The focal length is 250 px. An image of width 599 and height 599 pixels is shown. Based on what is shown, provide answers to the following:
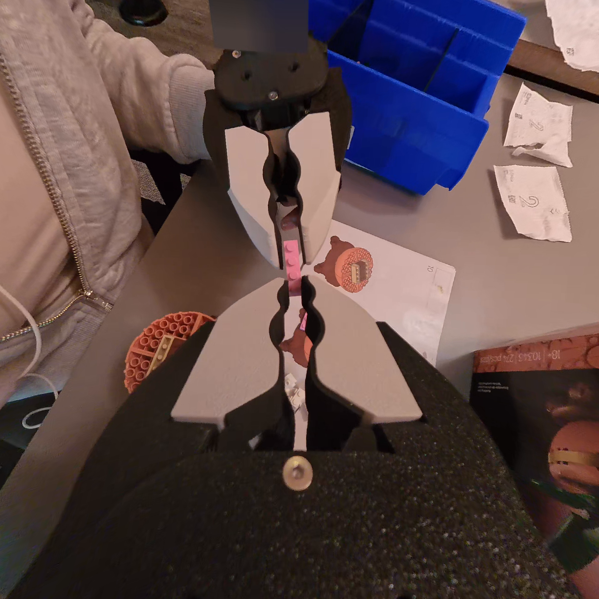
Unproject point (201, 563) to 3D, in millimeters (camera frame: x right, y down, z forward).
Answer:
(-15, 41, 39)

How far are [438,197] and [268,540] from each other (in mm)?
385

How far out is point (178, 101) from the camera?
0.772ft

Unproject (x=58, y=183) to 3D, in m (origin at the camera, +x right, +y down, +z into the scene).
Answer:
(-0.174, -0.084, 0.182)

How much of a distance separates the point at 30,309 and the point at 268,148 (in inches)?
8.49

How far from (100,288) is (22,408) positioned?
0.657 feet

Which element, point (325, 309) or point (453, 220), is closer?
point (325, 309)

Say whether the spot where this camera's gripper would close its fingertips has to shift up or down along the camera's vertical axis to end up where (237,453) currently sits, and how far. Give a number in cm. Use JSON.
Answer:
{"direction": "down", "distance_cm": 4.2}

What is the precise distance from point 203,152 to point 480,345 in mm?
366

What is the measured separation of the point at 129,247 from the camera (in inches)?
10.11

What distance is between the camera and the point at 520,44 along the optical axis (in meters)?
0.389

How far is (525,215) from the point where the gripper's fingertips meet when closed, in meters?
0.362

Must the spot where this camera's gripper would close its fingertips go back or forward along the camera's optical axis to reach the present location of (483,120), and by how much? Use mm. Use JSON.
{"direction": "forward", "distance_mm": 75}

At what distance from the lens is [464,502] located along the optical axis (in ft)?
0.149

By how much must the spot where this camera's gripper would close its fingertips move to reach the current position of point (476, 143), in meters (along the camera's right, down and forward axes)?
(0.168, -0.136, 0.092)

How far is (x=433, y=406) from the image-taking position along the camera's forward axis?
65 millimetres

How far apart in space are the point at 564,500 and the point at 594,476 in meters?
0.024

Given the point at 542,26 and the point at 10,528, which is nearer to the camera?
the point at 10,528

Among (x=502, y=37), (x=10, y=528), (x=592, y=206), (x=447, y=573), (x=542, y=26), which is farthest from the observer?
(x=542, y=26)

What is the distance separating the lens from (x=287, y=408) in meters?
0.231

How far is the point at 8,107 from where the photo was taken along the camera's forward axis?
0.507ft

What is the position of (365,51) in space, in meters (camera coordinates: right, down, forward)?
(0.097, -0.366, 0.370)

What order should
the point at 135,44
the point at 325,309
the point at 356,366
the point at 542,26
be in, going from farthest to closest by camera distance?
the point at 542,26, the point at 135,44, the point at 325,309, the point at 356,366

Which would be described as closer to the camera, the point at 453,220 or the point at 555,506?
the point at 555,506

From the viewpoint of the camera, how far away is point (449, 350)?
26.9 cm

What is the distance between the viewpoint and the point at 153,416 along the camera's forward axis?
0.063m
